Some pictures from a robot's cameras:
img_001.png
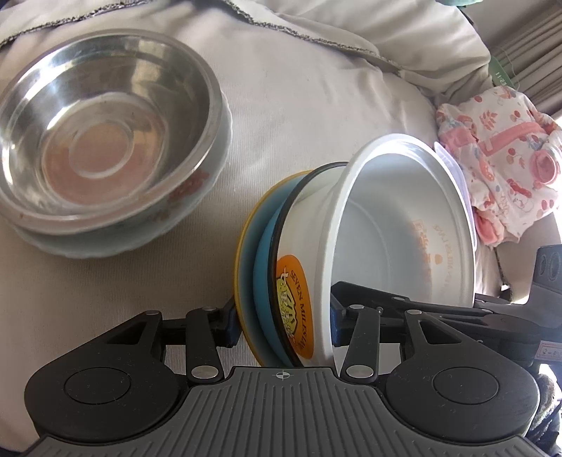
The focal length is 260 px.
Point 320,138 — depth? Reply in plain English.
From where the picture was taken, point 320,138 is about 0.276 meters away.
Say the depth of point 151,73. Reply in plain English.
Point 151,73 lies at roughly 0.169 meters from the camera.
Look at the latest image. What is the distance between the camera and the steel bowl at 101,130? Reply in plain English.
Seen from the camera, the steel bowl at 101,130 lies at a depth of 0.160 meters.
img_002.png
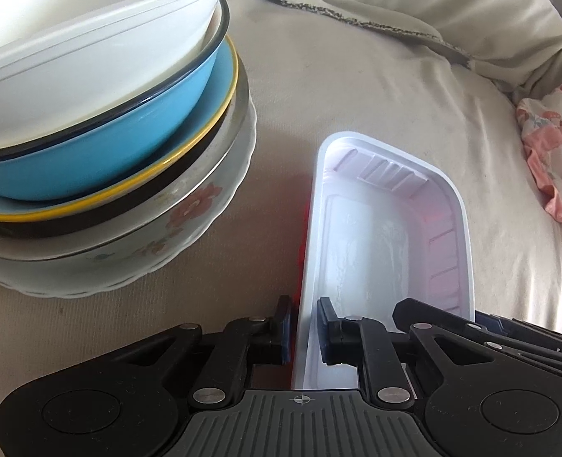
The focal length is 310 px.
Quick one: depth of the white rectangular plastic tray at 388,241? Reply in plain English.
Seen from the camera, the white rectangular plastic tray at 388,241 lies at a depth of 0.192 meters.
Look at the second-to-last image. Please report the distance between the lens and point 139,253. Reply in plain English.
As far as I can tell, point 139,253 is 0.161 meters from the camera.
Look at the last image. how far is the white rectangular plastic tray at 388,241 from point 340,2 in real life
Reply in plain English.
Measured point to point, point 340,2 and the white rectangular plastic tray at 388,241 are 0.419 meters apart.
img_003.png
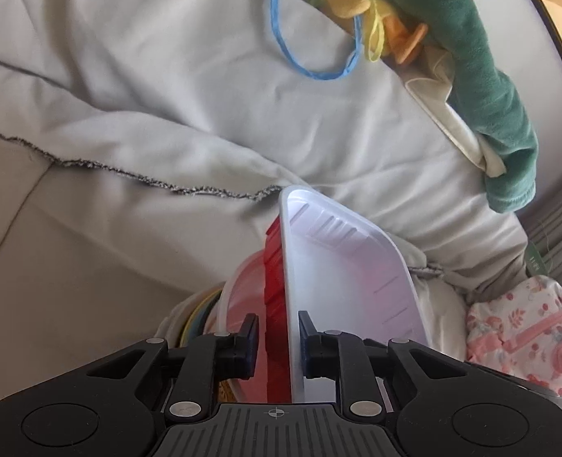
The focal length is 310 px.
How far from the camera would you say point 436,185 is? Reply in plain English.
The distance from the camera to point 436,185 is 0.564 meters.
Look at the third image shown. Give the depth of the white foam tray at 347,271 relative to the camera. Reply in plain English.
The white foam tray at 347,271 is at a depth of 0.217 meters.
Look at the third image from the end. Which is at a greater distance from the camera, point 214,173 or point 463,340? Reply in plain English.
Of the pair point 214,173 and point 463,340, the one farther out is point 214,173.
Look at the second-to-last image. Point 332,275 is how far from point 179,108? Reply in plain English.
As the crow flies, point 179,108 to point 332,275 is 0.119 meters.
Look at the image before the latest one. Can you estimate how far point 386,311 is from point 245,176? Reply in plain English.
The distance of point 245,176 from point 386,311 is about 0.117 meters.
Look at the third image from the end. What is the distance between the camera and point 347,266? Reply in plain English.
In camera coordinates, point 347,266 has a depth of 0.176 meters.
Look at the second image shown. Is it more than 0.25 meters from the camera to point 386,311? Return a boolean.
false
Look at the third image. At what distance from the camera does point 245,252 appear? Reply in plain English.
The distance from the camera to point 245,252 comes out to 0.364 meters.
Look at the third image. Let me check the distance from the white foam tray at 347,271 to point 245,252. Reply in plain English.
The white foam tray at 347,271 and point 245,252 are 0.173 meters apart.
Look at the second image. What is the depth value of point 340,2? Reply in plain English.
The depth of point 340,2 is 0.394 meters.
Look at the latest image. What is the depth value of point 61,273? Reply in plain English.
Relative to the camera, point 61,273 sits at a depth of 0.224 meters.
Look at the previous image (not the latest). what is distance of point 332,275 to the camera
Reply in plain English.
Along the camera's viewing axis, point 332,275 is 0.172 meters out.
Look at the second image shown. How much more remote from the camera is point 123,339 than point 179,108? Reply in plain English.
Compared with point 179,108, point 123,339 is farther from the lens by 0.035 meters.
